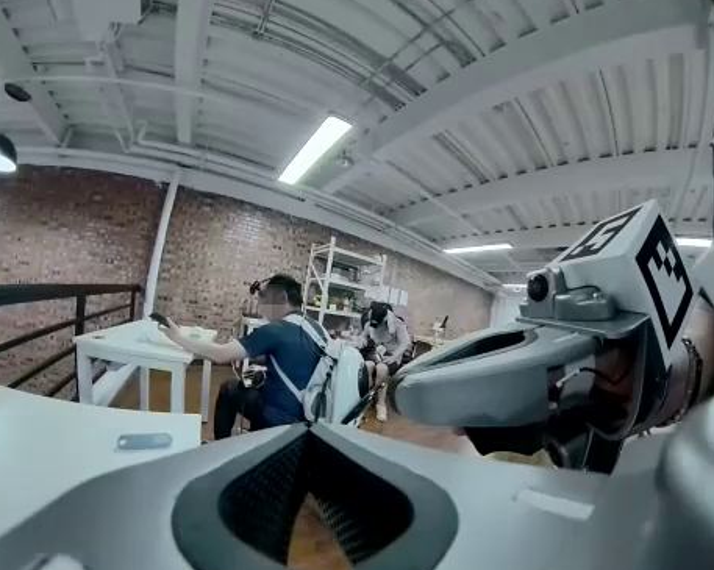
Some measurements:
The depth at pixel (421, 295) is 4.92 meters.
Behind pixel (502, 149), at a greater camera distance, sits pixel (244, 197), by 0.76 meters.
From where the picture was taken, pixel (211, 377) is about 2.38 meters away.
The z-distance from the camera to pixel (219, 277) is 2.92 meters.
Pixel (119, 433) has a depth from the camera of 0.28 meters.
Pixel (257, 386) sits 1.12 meters from the camera.
Between pixel (502, 149) and pixel (219, 277), the distance is 3.81 meters.
